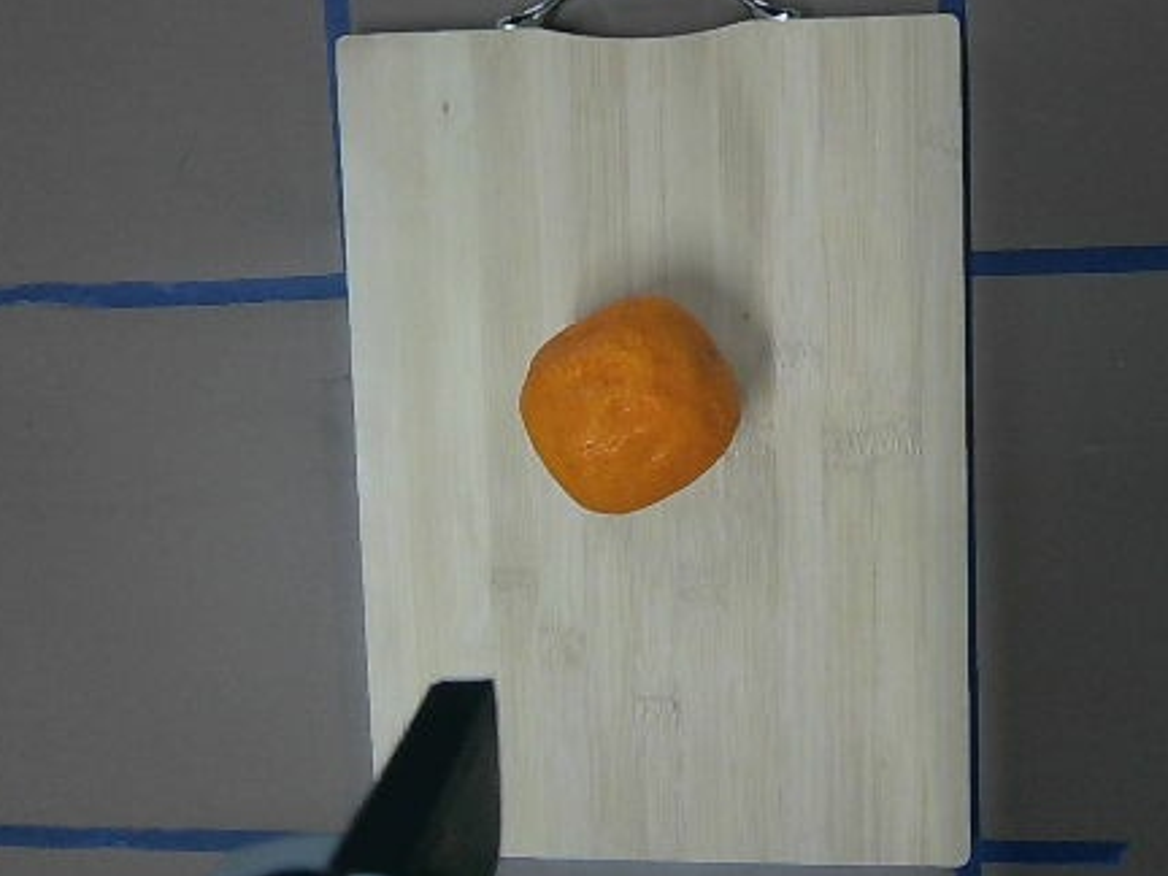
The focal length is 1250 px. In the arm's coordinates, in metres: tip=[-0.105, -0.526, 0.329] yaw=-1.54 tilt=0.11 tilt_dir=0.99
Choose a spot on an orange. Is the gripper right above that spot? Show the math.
Orange: at (631, 404)
Spot straight below the gripper: (879, 390)
Offset right in the image ≈ -0.083 m
Offset up in the image ≈ 0.006 m
Image right, in the arm's axes = (cos(yaw), sin(yaw)) = (cos(-1.54), sin(-1.54)) = (0.031, -1.000)
Image up, in the arm's axes = (-sin(yaw), cos(yaw)) = (1.000, 0.031)
Move = offset right × image right + offset up × image up = -0.083 × (0.031, -1.000) + 0.006 × (1.000, 0.031) = (0.003, 0.083) m
New position = tip + move = (-0.105, -0.526) + (0.003, 0.083) = (-0.102, -0.443) m
Length of the move = √(0.003² + 0.083²) = 0.083 m
Lined up (within 0.02 m)? 0.083 ≥ 0.02, so no
